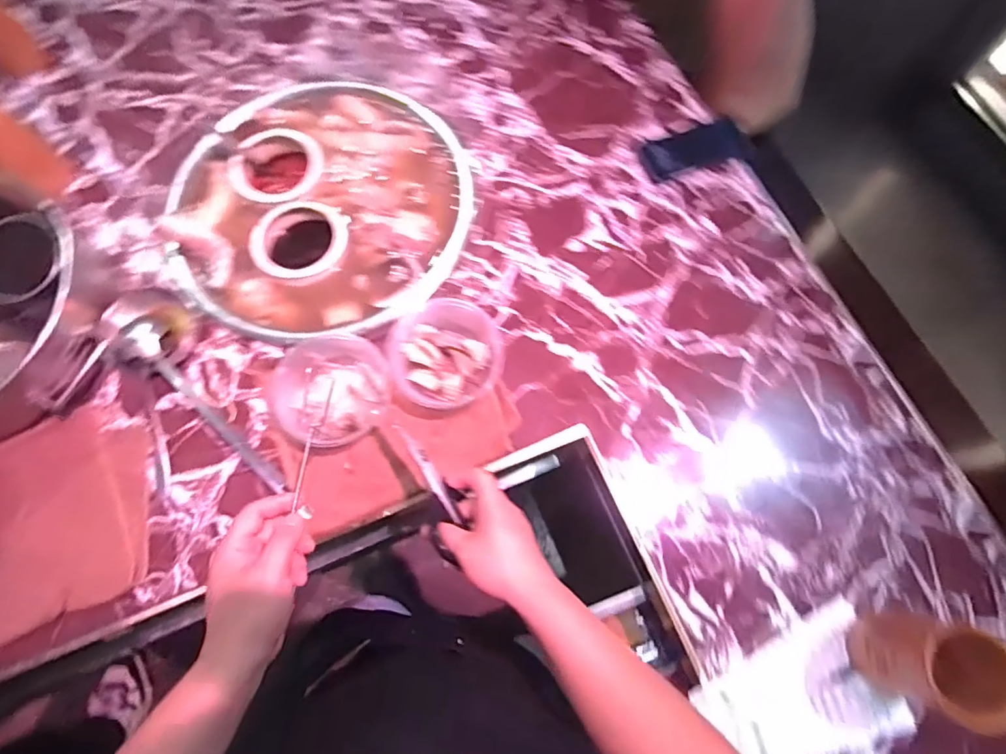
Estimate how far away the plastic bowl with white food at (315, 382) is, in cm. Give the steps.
Opposite edges: (265, 392), (391, 392)
Real size: about 15.5 cm
Size in pixels = 391 - 265 = 126 px
Focal length: about 520 px
Depth = focal length * real size / size in pixels = 520 * 15.5 / 126 = 64.0 cm
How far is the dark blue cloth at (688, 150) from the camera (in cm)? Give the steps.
Opposite edges: (640, 163), (747, 136)
Real size: about 16.3 cm
Size in pixels = sqrt((747 - 640)^2 + (163 - 136)^2) = 110 px
Depth = focal length * real size / size in pixels = 520 * 16.3 / 110 = 77.1 cm
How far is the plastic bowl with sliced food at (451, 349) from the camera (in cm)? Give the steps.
Opposite edges: (386, 355), (503, 355)
Real size: about 15.0 cm
Size in pixels = 503 - 386 = 117 px
Depth = focal length * real size / size in pixels = 520 * 15.0 / 117 = 66.7 cm
